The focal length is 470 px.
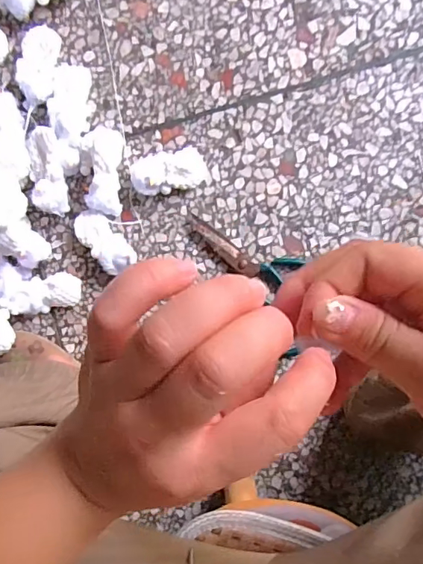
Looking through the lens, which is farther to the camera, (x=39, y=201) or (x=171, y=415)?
(x=39, y=201)

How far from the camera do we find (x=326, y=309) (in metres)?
0.186

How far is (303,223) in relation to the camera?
1.976ft

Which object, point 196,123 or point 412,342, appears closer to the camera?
point 412,342

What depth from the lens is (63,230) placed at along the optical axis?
59.6 cm

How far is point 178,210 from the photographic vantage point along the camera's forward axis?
597mm

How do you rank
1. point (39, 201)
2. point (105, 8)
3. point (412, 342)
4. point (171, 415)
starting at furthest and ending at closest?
1. point (105, 8)
2. point (39, 201)
3. point (412, 342)
4. point (171, 415)

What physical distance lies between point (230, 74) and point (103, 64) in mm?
152

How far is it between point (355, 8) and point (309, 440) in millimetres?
507

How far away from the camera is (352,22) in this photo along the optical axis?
61.5 cm

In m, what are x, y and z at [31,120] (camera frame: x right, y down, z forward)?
(-0.222, -0.192, 0.591)

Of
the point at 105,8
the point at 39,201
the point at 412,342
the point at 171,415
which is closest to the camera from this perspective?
the point at 171,415

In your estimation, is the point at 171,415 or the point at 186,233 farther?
the point at 186,233

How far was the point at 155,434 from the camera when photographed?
5.77 inches

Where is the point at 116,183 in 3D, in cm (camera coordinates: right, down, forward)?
(-11.7, -11.4, 58.2)

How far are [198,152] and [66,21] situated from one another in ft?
0.736

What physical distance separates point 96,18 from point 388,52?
0.342 m

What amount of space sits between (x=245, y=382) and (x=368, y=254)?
8.6 cm

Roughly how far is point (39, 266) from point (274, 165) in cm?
31.1

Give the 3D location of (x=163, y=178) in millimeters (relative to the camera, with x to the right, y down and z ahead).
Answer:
(-60, -116, 575)

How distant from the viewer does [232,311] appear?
5.69 inches

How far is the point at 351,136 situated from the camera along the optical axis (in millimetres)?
609

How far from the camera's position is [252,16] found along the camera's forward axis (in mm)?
612
